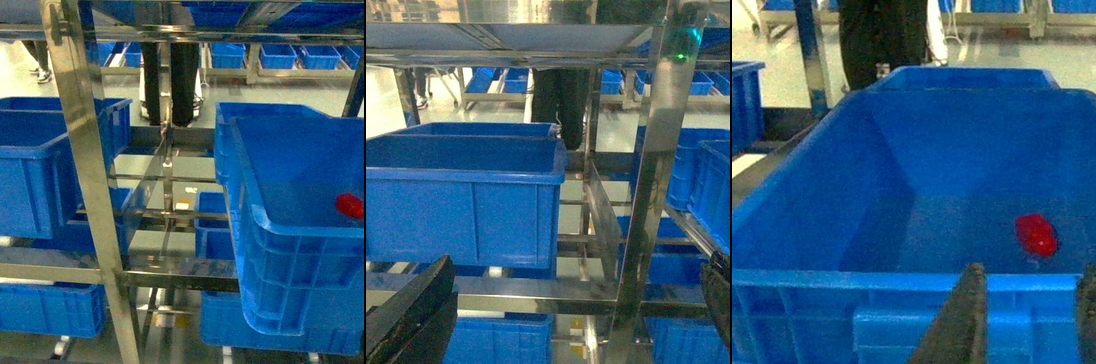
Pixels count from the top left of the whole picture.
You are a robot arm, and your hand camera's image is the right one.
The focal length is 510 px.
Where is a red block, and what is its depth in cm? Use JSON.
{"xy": [1037, 232], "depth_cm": 60.6}
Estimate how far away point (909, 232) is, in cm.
66.2
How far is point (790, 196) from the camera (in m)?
0.441
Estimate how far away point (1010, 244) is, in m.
0.638
